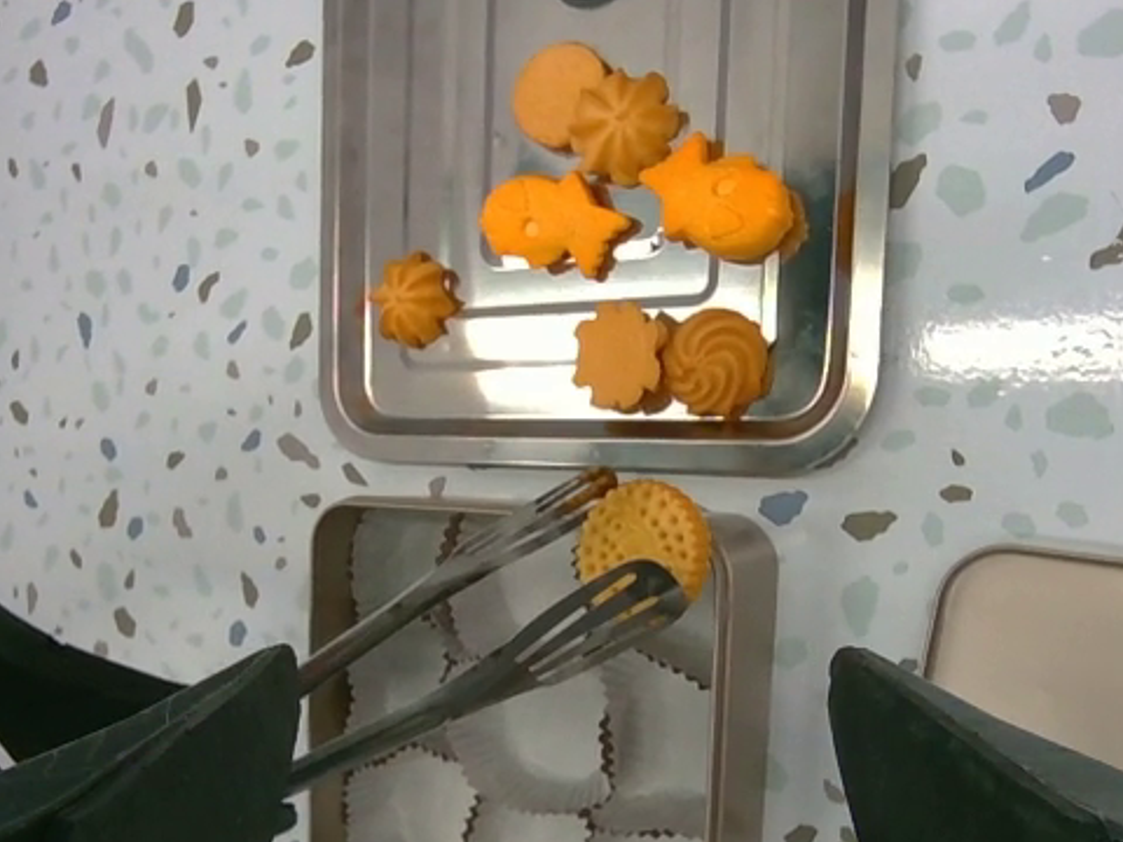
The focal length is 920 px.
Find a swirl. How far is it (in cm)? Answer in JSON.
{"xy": [717, 363], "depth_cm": 34.2}
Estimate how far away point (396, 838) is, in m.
0.44
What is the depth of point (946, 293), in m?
0.32
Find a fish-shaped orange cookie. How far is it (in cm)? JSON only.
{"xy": [539, 218], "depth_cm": 36.9}
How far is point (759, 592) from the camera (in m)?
0.33
